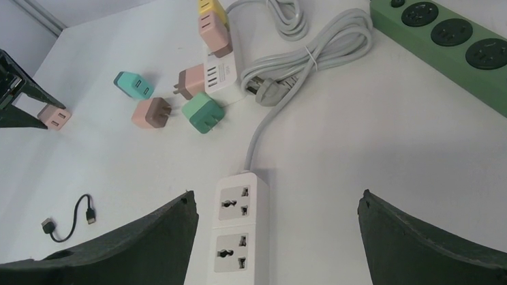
the teal plug located at 203,112 span across = 4.7 cm
measured distance the teal plug located at 203,112 to the white power strip located at 237,279 = 21.8 cm
greater camera distance (the teal plug located at 203,112, the white power strip located at 237,279) = the teal plug
